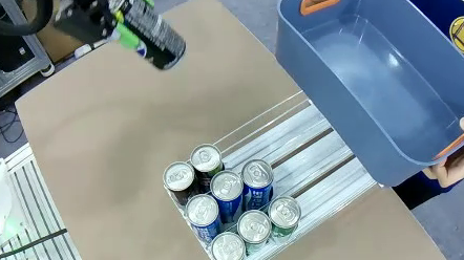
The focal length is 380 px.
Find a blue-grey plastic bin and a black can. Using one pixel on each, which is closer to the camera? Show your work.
Blue-grey plastic bin: pixel (388, 80), depth: about 54.3 cm
Black can: pixel (178, 175), depth: about 62.0 cm
Depths: 54.3 < 62.0
Answer: blue-grey plastic bin
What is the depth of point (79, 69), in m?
0.867
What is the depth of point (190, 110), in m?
0.811
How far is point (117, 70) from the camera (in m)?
0.859
